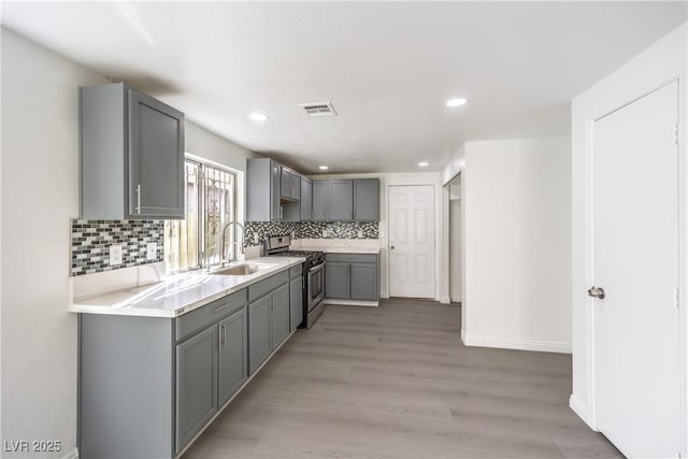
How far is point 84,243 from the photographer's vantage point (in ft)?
5.70

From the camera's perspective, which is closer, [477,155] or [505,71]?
[505,71]

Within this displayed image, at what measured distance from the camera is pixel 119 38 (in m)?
1.43

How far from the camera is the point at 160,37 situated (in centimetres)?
142

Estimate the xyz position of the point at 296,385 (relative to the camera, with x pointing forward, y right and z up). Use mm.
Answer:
(2494, -404, -1317)

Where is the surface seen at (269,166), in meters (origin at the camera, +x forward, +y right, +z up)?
(3.59, -0.91, 0.77)

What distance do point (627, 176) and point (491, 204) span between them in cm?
155

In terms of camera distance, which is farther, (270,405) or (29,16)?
(270,405)

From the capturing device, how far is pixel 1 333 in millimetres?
1332

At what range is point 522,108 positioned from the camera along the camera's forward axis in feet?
7.59

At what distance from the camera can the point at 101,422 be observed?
164 centimetres

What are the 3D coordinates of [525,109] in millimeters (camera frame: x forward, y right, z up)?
(2336, 1433, 953)

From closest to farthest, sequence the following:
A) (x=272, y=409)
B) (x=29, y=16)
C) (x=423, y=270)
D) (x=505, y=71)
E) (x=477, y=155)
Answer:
(x=29, y=16)
(x=505, y=71)
(x=272, y=409)
(x=477, y=155)
(x=423, y=270)

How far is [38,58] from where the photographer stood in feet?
4.87

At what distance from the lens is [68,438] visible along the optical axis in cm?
162

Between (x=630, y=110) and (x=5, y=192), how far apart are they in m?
3.25

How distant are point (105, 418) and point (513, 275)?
3584 mm

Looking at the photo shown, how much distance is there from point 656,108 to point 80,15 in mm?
2773

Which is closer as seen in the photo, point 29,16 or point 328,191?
point 29,16

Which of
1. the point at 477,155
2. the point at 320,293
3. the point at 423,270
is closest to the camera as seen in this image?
the point at 477,155

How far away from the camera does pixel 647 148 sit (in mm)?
1564

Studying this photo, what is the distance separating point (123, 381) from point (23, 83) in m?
1.59

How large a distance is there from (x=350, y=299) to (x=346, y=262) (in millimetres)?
614
